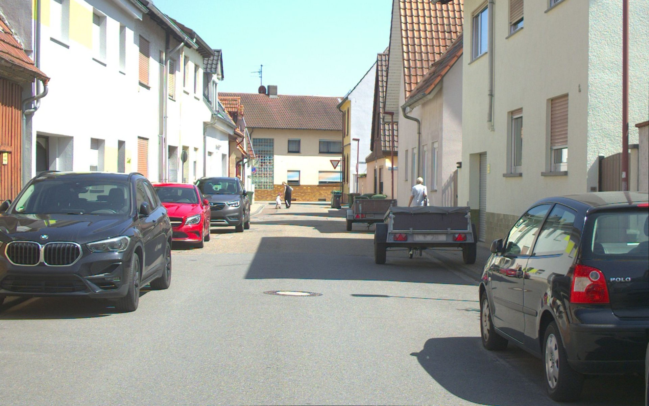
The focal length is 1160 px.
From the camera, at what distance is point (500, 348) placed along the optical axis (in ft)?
34.5

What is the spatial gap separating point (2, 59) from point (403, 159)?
37.3m

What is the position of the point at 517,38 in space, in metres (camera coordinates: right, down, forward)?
(4.00, -3.26, 23.75)

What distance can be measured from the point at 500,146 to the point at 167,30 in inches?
551

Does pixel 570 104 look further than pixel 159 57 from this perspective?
No

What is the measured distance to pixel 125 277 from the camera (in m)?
12.8

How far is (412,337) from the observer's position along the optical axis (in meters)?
11.5

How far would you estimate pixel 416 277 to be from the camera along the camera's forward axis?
18752mm

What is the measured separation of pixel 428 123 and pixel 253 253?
1736 centimetres

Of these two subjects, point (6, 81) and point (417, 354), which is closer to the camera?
point (417, 354)

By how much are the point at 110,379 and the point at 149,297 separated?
564 cm

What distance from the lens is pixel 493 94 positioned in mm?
26765

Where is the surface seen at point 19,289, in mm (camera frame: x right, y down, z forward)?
(-3284, 978, 12548)

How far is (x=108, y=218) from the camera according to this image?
44.3 ft

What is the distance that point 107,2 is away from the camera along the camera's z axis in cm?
2643

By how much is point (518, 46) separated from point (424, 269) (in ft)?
19.4

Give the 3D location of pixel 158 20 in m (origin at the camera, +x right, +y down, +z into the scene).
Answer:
(-4.85, -5.22, 34.15)

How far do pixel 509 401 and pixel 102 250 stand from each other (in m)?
5.88

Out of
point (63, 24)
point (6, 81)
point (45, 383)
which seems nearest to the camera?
point (45, 383)

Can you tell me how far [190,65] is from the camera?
132 feet

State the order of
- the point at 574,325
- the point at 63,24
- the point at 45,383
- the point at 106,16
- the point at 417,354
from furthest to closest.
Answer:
1. the point at 106,16
2. the point at 63,24
3. the point at 417,354
4. the point at 45,383
5. the point at 574,325

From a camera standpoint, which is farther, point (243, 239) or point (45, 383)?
point (243, 239)

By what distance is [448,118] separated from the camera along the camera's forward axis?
113 ft
